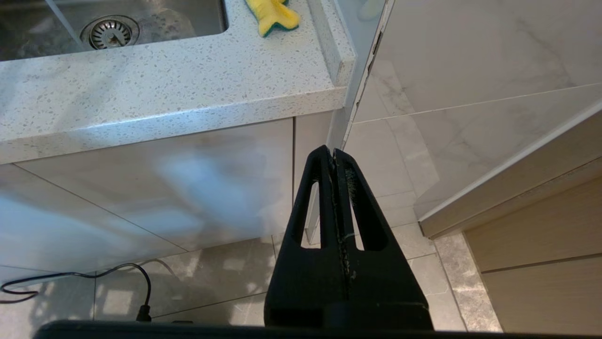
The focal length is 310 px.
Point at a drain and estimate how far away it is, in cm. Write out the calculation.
Location: (111, 32)
Edge pixels: (80, 35), (138, 28)
Span in pixels = √((138 − 80)² + (35 − 28)²) = 58 px
True span ≈ 11.8 cm
Distance = focal length × true span / span in pixels = 310 × 11.8 / 58 = 63.1 cm
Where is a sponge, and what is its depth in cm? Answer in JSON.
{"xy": [274, 15], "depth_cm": 33.4}
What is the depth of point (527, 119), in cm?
46.6
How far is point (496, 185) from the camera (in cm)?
70.9
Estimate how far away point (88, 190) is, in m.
0.440
